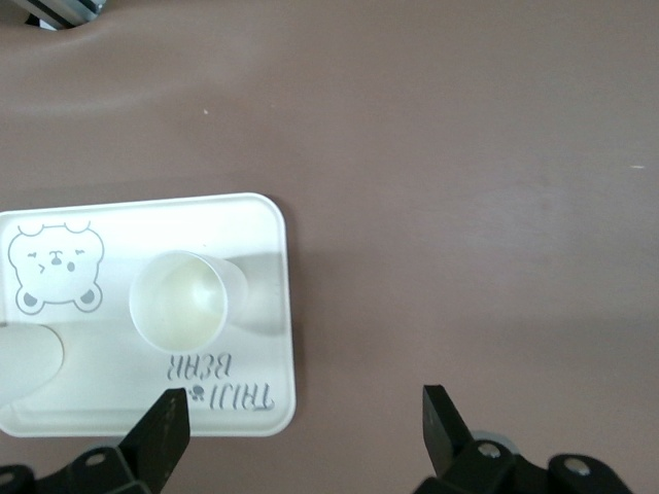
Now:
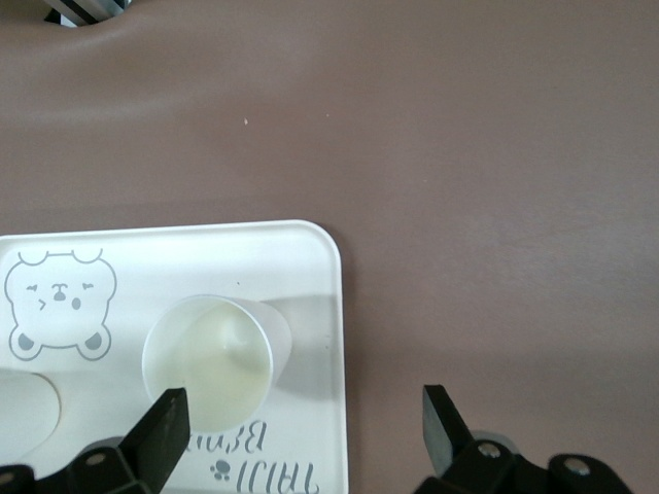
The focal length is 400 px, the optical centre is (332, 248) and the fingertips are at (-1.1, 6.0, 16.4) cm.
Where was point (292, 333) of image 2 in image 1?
[249, 283]
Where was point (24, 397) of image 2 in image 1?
[32, 344]
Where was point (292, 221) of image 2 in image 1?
[246, 194]
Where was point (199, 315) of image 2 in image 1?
[172, 269]
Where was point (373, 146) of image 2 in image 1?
[311, 131]
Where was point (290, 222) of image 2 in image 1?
[244, 195]
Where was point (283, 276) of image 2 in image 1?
[240, 238]
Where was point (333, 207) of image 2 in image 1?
[278, 181]
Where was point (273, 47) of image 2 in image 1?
[226, 48]
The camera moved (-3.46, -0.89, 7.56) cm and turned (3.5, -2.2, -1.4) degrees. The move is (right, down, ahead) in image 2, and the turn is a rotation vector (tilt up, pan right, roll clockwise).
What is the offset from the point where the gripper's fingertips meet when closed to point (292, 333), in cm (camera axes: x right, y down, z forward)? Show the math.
Same point in image 1: (249, 283)
Lens distortion: small
With the camera's turn undone = (249, 283) rotated by (-3.5, 2.2, 1.4) degrees = (263, 306)
Disparity in x = 263 - 292 = -29 px
Pixels from centre = 263 - 332 = -69 px
Depth = (focal length * move right - pixels from centre * move ahead) / disparity = (400 * (-3.46) - (-69) * 7.56) / (-29) = (-1384 - (-521.64)) / (-29) = -862.36 / (-29) = 29.7 cm
Right of the camera = (x - centre x) * depth / focal length = (292 - 332) * 29.7 / 400 = -3.0 cm
Down from the camera = (y - centre y) * depth / focal length = (333 - 248) * 29.7 / 400 = 6.3 cm
From the fingertips = (right, down, depth) - fingertips = (-3.0, 6.3, 29.7) - (-1.1, 6.0, 16.4) = (-1.9, 0.3, 13.3) cm
Would the fingertips close on that exact spot? no
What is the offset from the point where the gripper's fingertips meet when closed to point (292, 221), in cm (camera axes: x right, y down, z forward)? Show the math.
Same point in image 1: (246, 194)
Lens distortion: small
With the camera's turn undone = (246, 194) rotated by (-3.5, 2.2, 1.4) degrees = (263, 217)
Disparity in x = 263 - 292 = -29 px
Pixels from centre = 263 - 332 = -69 px
Depth = (focal length * move right - pixels from centre * move ahead) / disparity = (400 * (-3.46) - (-69) * 7.56) / (-29) = (-1384 - (-521.64)) / (-29) = -862.36 / (-29) = 29.7 cm
Right of the camera = (x - centre x) * depth / focal length = (292 - 332) * 29.7 / 400 = -3.0 cm
Down from the camera = (y - centre y) * depth / focal length = (221 - 248) * 29.7 / 400 = -2.0 cm
From the fingertips = (right, down, depth) - fingertips = (-3.0, -2.0, 29.7) - (-1.1, 6.0, 16.4) = (-1.9, -8.0, 13.3) cm
Would the fingertips close on that exact spot? no
